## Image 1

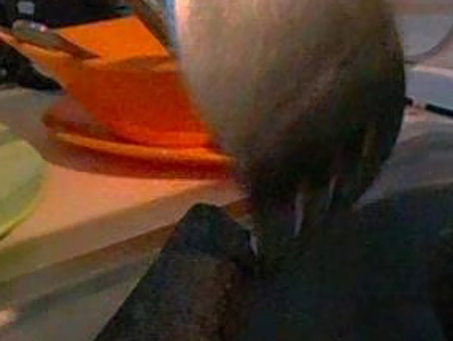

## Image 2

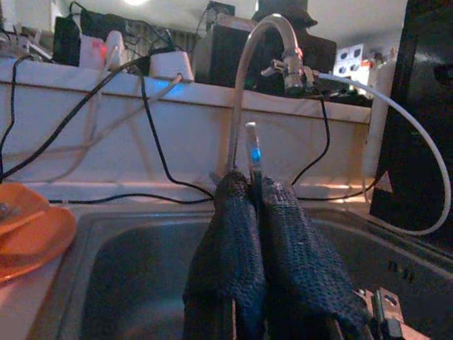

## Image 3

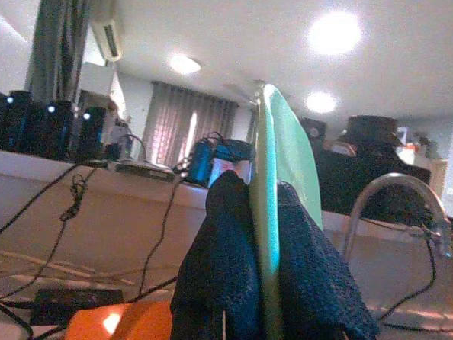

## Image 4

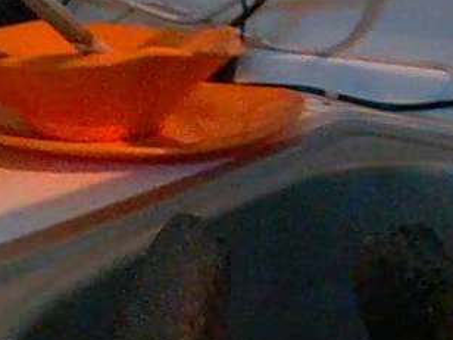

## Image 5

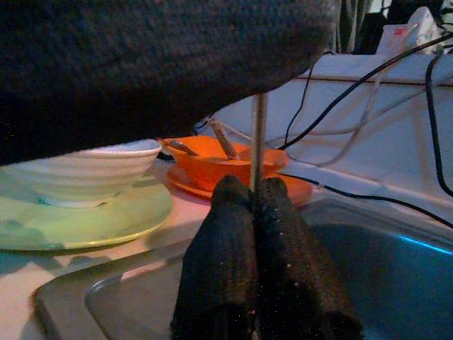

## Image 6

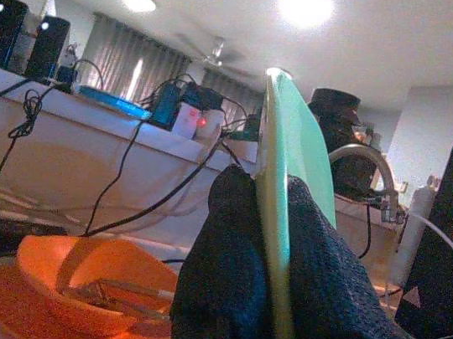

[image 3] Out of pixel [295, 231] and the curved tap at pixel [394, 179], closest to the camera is pixel [295, 231].
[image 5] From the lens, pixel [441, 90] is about 0.392 metres away.
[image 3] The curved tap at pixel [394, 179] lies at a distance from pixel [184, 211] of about 0.379 metres.
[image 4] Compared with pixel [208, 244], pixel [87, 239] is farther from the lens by 0.157 metres.
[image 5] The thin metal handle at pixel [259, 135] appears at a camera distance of 0.072 metres.
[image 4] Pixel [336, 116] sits 0.453 metres from the camera.
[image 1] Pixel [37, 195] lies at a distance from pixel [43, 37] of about 0.102 metres.
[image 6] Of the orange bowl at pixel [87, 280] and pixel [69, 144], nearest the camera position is the orange bowl at pixel [87, 280].
